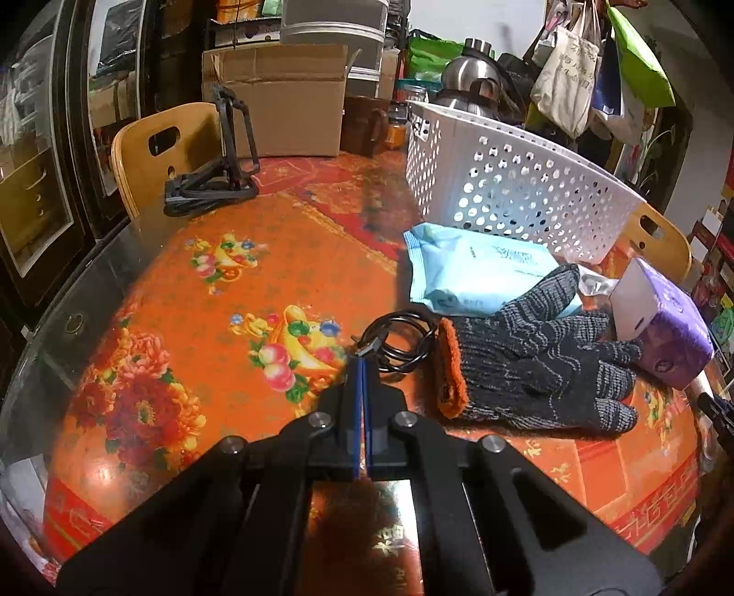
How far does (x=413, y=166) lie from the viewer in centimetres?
32.6

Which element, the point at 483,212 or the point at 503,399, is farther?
the point at 483,212

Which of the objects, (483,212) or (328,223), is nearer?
(483,212)

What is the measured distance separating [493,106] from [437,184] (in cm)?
35.9

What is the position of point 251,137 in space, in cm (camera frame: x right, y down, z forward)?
(-14.7, -21.2, 32.6)

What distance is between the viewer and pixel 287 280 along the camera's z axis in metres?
0.215

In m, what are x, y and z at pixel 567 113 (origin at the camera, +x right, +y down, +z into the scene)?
(0.714, -0.614, 0.624)

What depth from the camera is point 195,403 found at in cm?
13.2

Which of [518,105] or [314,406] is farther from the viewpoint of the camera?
[518,105]

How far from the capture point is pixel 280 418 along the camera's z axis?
0.136 metres

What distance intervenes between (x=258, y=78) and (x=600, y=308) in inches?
22.05

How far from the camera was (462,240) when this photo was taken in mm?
216

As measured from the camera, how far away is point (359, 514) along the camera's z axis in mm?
104

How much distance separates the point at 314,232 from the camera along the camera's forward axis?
26.9 centimetres

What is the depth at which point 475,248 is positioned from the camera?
20.7 centimetres

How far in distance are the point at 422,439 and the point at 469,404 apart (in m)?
0.066

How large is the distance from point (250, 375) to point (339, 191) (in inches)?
10.49
